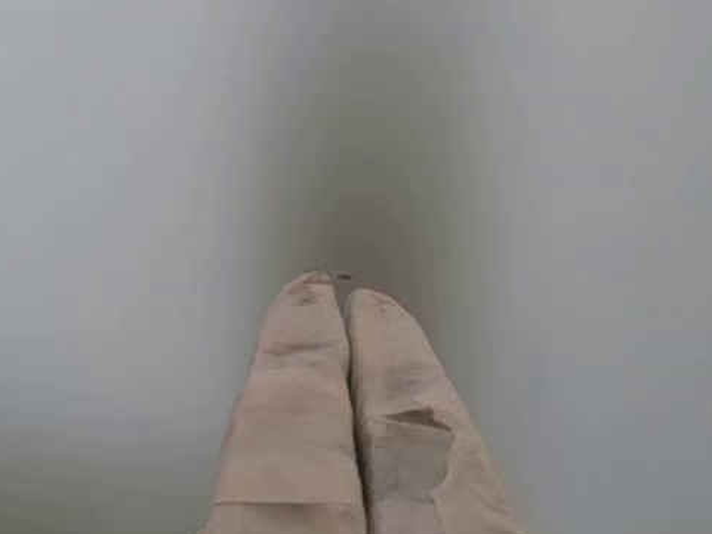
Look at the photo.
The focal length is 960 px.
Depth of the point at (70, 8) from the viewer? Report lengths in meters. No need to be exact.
Its depth is about 0.44 m.
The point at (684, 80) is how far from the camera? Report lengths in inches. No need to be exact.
Roughly 18 in from the viewpoint.
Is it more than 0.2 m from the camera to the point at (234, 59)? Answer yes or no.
yes
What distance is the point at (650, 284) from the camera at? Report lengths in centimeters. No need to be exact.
The point at (650, 284) sits about 53 cm away.
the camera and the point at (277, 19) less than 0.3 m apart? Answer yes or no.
no
